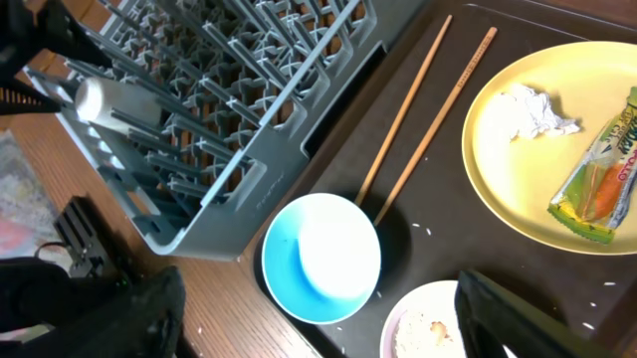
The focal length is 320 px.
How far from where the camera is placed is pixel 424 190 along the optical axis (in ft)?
1.061

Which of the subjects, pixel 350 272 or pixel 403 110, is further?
pixel 403 110

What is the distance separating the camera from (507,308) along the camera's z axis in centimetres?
6.9

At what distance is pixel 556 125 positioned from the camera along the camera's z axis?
28.4 centimetres

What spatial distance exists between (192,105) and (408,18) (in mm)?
311

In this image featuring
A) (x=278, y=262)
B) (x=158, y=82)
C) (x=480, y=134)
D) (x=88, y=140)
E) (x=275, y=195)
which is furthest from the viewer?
(x=158, y=82)

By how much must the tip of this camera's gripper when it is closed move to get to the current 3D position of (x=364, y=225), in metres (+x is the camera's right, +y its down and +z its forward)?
(0.046, 0.010, 0.206)

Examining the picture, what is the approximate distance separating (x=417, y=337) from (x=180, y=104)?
1.377 feet

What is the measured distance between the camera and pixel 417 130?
1.116 feet

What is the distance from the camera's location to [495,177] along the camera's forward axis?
299mm

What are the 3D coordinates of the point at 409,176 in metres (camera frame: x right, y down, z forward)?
(0.097, -0.001, 0.332)

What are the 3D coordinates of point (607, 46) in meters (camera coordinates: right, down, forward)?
(0.246, -0.110, 0.270)

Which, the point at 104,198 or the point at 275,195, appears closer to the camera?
the point at 275,195

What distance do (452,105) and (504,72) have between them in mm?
54

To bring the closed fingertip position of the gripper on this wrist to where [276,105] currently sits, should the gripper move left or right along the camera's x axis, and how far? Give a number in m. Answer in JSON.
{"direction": "left", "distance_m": 0.036}

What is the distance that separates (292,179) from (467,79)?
0.215 metres

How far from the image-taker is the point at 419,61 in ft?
1.170

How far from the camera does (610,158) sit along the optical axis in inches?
10.13

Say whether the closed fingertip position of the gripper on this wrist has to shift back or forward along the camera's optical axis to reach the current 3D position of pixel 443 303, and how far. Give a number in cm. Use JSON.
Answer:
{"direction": "forward", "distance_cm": 17.3}

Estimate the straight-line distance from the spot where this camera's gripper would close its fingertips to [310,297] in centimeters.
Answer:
25.1

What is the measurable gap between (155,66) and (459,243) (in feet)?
1.701

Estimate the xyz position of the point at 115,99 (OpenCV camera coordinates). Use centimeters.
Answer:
(-26.1, -10.1, 41.9)

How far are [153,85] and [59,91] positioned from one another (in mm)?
143

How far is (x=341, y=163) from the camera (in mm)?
364

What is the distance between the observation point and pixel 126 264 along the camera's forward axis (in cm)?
45.4

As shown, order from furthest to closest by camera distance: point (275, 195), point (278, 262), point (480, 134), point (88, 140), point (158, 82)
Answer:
point (158, 82) → point (88, 140) → point (275, 195) → point (278, 262) → point (480, 134)

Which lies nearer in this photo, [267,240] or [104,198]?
[267,240]
